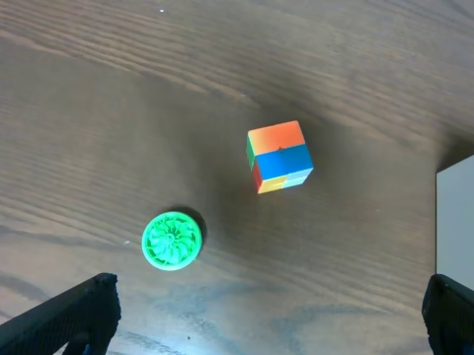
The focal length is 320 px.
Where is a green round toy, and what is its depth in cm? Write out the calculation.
Location: (171, 237)
Edge pixels: (150, 262), (193, 220)
Size in pixels = √((193 - 150)² + (262 - 220)²) = 60 px
Real size ≈ 5.1 cm
Depth = focal length × real size / size in pixels = 320 × 5.1 / 60 = 27.2 cm
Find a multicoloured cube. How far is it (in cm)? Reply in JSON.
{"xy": [278, 156], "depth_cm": 29.0}
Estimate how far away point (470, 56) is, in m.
0.415
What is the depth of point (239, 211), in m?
0.321
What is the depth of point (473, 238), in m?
0.281
